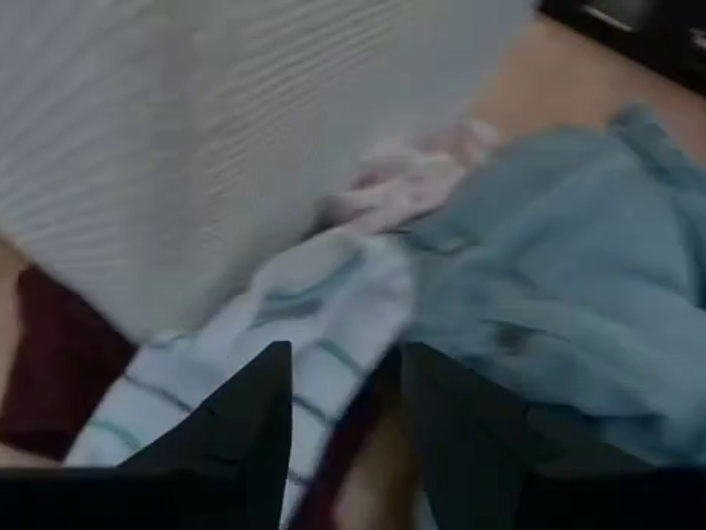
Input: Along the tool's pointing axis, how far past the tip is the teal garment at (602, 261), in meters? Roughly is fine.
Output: 0.10
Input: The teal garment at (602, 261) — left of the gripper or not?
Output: No.
